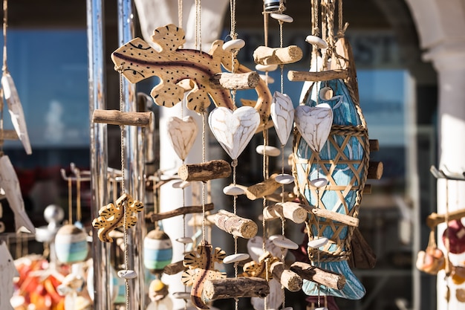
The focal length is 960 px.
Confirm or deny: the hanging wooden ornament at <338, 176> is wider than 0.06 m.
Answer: yes
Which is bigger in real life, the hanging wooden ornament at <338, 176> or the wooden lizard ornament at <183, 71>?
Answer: the hanging wooden ornament
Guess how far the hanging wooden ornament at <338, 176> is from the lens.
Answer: ~1.4 m
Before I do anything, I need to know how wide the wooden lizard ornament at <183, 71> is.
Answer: ~0.1 m
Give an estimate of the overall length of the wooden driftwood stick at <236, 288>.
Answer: ~0.1 m
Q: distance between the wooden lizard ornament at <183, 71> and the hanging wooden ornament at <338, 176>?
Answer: ~0.3 m
